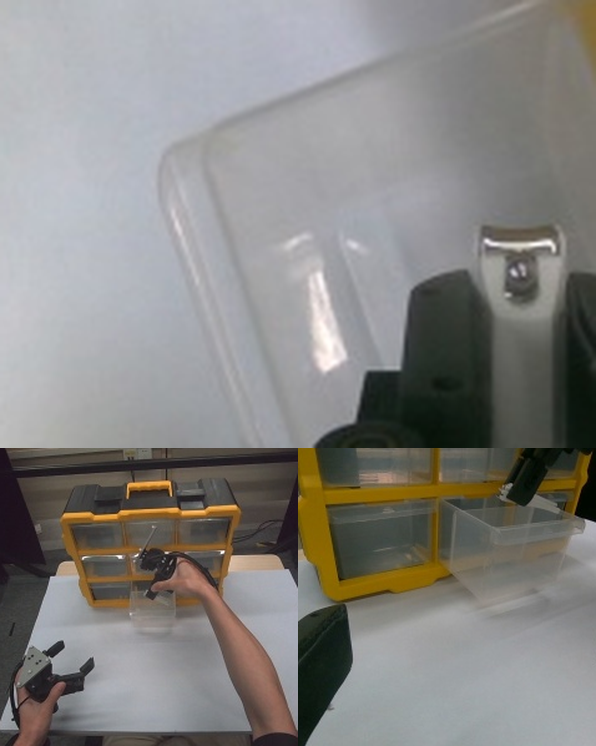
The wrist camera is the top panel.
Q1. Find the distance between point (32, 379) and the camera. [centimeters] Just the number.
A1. 24.7

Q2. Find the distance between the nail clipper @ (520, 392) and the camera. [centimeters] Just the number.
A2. 8.2

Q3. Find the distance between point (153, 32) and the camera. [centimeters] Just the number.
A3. 25.3

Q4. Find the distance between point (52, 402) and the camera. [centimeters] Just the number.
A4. 24.4

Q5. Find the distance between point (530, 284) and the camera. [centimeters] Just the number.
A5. 8.0

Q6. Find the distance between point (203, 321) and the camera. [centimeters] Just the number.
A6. 23.1

